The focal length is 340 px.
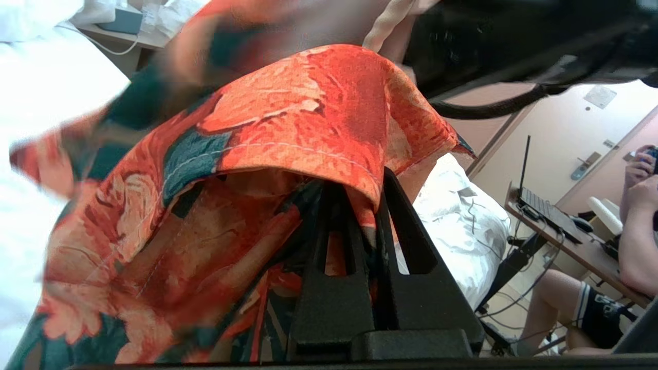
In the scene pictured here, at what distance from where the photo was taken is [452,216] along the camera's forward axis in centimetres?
117.6

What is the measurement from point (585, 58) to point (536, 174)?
3.62 m

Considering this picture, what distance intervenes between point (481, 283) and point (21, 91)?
48.42 inches

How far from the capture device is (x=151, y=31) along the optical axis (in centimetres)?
149.6

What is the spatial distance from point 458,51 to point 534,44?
0.03 metres

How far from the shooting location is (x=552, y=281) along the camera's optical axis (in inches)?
54.50

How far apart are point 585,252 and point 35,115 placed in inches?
58.89

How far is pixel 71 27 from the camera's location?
0.93 metres

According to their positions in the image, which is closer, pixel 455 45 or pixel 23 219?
pixel 455 45

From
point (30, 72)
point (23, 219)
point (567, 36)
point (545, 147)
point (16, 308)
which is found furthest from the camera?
point (545, 147)

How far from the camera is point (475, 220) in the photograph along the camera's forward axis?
4.301ft

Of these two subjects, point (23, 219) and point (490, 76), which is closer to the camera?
point (490, 76)

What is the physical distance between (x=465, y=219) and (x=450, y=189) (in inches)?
4.91

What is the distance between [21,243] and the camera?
405 millimetres

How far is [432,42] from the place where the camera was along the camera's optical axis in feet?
0.58

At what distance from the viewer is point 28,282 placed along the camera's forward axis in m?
0.38

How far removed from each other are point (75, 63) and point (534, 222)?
4.418 feet

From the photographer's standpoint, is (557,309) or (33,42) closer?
(33,42)

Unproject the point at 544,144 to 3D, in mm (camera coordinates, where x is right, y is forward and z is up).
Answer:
(2055, 3152, 426)

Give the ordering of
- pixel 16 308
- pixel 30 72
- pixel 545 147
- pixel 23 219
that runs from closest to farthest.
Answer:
1. pixel 16 308
2. pixel 23 219
3. pixel 30 72
4. pixel 545 147

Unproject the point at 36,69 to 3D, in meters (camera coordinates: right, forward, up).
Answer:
(-0.623, 0.701, 0.254)

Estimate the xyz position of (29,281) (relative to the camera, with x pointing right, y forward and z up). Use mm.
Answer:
(-342, 376, -105)

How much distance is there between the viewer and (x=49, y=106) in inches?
24.52
